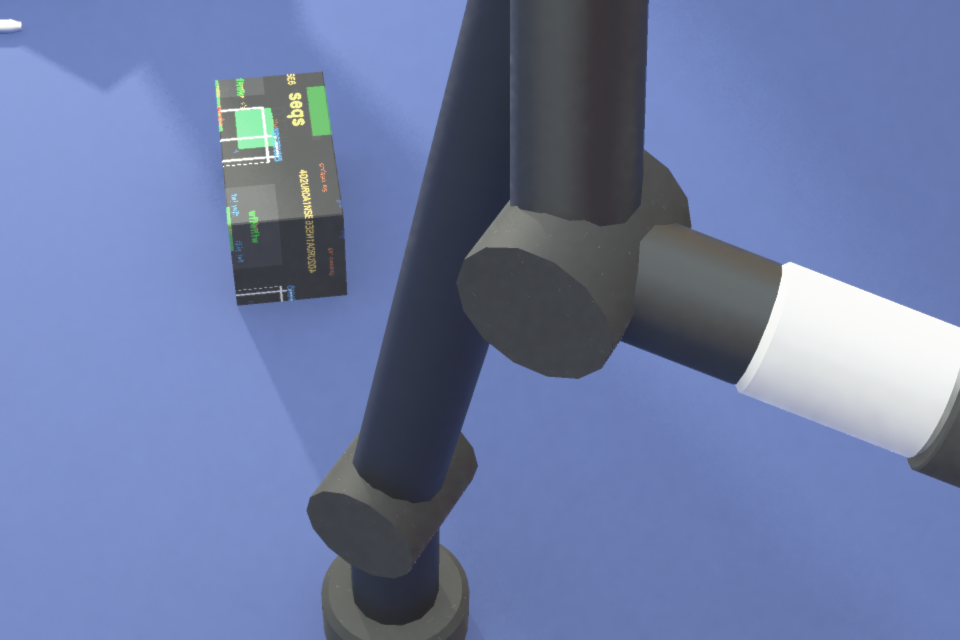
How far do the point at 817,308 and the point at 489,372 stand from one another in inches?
20.50

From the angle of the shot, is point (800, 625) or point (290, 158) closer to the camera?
point (800, 625)

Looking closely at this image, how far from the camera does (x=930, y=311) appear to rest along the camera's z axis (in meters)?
1.201

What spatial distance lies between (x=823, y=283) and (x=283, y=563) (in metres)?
0.488

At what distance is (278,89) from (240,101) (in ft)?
0.087

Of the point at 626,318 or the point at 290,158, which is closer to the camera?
the point at 626,318

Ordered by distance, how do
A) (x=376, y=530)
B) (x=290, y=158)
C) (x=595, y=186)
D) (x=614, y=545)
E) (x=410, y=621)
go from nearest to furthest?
(x=595, y=186), (x=376, y=530), (x=410, y=621), (x=614, y=545), (x=290, y=158)

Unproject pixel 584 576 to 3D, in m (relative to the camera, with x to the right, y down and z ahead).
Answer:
(0.059, 0.146, 1.061)

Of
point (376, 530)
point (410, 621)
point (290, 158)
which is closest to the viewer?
point (376, 530)

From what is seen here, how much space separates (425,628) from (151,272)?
34.2cm

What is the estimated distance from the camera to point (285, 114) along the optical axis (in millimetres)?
1200

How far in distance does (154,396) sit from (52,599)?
0.497 ft

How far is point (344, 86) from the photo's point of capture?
1.330m

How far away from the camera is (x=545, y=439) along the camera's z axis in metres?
1.125

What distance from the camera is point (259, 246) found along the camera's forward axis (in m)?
1.152

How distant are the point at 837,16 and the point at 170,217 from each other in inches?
20.49

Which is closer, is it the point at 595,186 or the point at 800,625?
the point at 595,186

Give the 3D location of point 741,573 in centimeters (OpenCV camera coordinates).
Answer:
(14.9, 14.4, 106.5)

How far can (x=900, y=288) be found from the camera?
1213 millimetres

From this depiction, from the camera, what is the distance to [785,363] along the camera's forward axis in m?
0.651

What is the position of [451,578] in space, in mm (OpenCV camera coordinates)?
(-15, 141, 1017)

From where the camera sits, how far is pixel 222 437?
1.121 m

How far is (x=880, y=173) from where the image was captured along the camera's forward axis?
1284 mm
